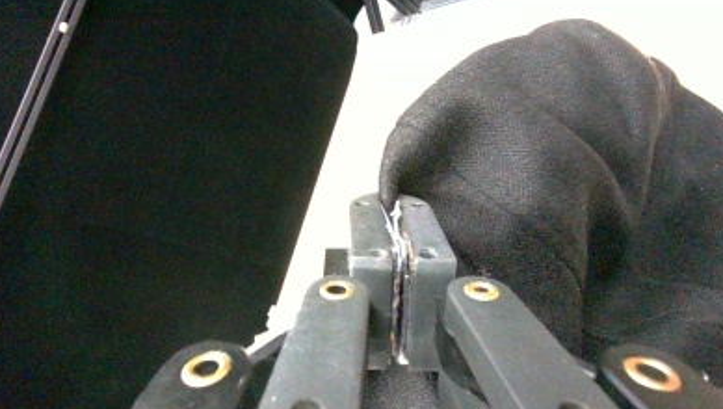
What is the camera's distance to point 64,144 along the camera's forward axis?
998 millimetres

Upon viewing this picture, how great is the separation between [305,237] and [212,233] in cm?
71.1

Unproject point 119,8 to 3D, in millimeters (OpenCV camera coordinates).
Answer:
(-636, -516, 1032)

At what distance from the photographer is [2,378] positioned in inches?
39.64

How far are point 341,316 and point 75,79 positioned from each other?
1221 millimetres

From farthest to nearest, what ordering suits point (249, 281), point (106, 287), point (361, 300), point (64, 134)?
point (249, 281) > point (106, 287) > point (64, 134) > point (361, 300)

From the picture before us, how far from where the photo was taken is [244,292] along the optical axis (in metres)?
1.379

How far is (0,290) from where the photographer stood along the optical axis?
96.6 cm

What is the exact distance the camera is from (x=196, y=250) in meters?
1.254

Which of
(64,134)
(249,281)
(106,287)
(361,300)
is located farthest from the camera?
(249,281)

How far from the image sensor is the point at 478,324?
6.6 cm

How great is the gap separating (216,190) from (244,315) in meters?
0.450

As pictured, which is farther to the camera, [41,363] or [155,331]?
[155,331]

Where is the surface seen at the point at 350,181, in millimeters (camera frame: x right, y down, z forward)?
(-18, -37, 642)

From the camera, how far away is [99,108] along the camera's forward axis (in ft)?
3.399

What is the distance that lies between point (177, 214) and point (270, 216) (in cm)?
30.7

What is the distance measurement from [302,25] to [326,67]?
0.164 meters

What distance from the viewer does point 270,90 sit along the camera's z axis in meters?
1.328

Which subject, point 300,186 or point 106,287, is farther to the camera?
point 300,186

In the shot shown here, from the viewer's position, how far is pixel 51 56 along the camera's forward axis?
951 mm

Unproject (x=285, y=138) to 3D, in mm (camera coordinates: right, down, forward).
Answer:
(-263, -227, 1384)

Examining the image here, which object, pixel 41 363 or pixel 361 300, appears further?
pixel 41 363

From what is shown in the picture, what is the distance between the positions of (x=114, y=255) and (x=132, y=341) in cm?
27.5
